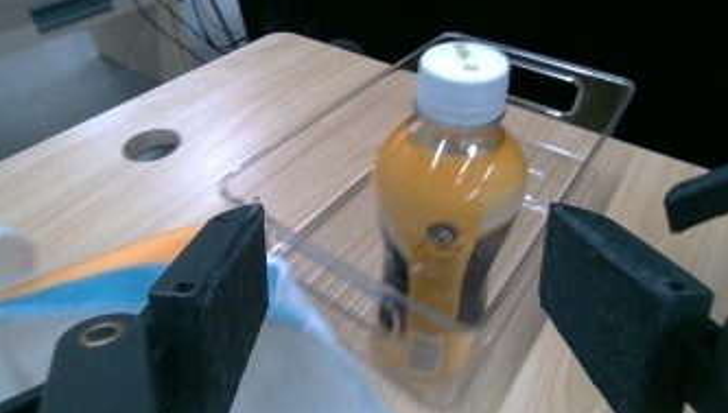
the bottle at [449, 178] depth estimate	0.169 m.
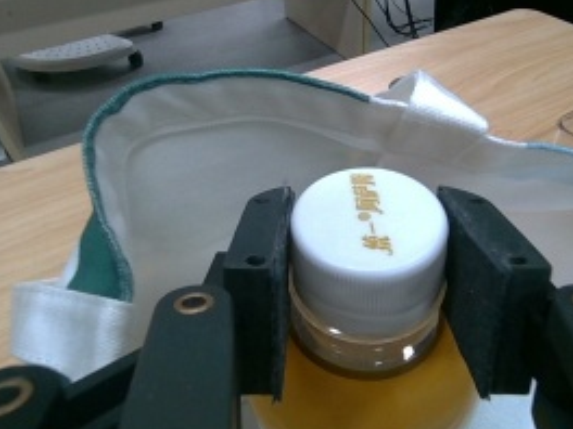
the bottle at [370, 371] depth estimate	0.084 m.
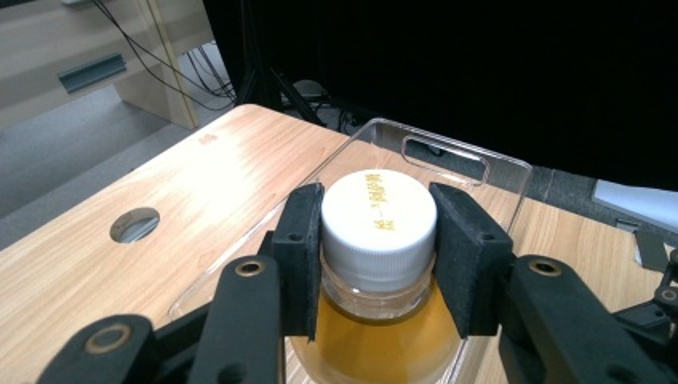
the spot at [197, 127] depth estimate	1.621 m.
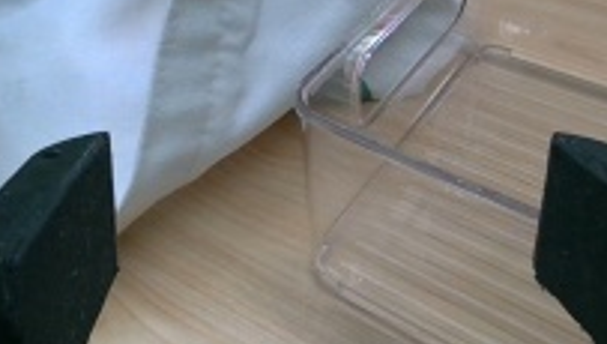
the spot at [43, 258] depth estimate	0.073 m.
